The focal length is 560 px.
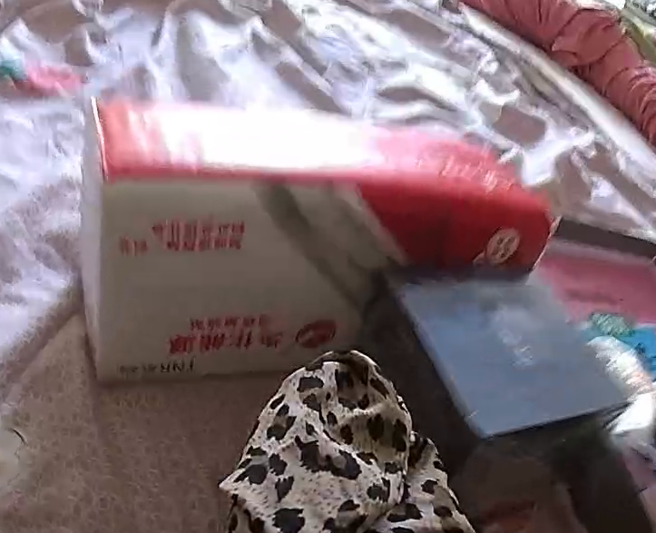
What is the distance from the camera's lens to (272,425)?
0.408 feet

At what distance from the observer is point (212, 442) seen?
7.15 inches

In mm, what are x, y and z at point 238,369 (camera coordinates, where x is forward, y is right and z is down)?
(204, -34, 38)

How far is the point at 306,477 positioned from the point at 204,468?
0.075 meters

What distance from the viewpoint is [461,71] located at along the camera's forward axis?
631mm

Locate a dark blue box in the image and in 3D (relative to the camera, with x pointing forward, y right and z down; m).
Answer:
[513,349], at (0.179, 0.062, 0.026)

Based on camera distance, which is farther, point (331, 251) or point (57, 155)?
point (57, 155)

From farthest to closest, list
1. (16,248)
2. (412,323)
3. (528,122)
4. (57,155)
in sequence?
(528,122) → (57,155) → (16,248) → (412,323)

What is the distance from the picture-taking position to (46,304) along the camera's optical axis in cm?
20.3

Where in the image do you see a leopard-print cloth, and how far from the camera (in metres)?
(349, 467), 0.115 metres

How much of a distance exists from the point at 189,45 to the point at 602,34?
0.902m

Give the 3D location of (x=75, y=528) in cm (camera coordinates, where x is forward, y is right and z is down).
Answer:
(14.0, -7.6, 7.4)

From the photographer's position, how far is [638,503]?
0.178 metres

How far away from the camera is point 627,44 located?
0.968 m

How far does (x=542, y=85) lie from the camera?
715 mm

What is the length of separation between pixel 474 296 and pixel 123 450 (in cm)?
13.4

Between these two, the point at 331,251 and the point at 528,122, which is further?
the point at 528,122

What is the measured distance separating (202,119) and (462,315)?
0.113 metres

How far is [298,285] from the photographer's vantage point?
7.45 inches

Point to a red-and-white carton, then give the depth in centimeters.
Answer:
[213, 249], 17.0 centimeters
